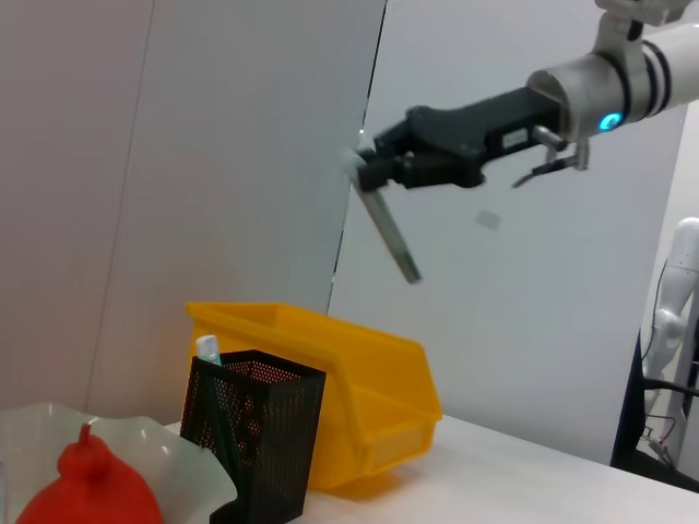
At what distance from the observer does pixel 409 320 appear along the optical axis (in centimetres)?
90.1

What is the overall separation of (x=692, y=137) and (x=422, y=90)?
1.951 m

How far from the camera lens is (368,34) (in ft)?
2.880

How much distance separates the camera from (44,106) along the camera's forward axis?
19.69 inches

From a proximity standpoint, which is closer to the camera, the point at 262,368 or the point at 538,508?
the point at 262,368

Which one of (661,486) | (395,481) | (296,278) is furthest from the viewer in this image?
(296,278)

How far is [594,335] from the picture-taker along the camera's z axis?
82.0 cm

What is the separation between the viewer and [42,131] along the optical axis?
0.503 metres

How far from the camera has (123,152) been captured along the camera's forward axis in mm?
572

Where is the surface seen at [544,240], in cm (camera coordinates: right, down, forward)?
(25.3, -3.0, 83.8)

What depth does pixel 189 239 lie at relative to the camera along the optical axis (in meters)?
0.663

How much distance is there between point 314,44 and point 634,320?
502 mm

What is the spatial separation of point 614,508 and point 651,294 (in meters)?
1.770

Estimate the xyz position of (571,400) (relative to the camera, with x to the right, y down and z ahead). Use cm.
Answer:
(28.3, 16.8, 83.0)

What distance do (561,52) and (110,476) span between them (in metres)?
0.712

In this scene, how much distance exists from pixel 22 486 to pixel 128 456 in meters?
0.066

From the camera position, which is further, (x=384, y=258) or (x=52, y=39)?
(x=384, y=258)

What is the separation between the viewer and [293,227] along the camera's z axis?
0.818 metres

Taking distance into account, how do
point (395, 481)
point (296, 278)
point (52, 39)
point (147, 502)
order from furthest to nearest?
point (296, 278) > point (395, 481) > point (52, 39) > point (147, 502)

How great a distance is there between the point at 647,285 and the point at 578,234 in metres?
0.099

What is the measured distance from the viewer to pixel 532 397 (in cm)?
84.7

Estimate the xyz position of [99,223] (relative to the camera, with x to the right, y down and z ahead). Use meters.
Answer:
(-0.205, -0.035, 0.566)

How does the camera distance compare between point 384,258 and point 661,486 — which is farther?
point 384,258
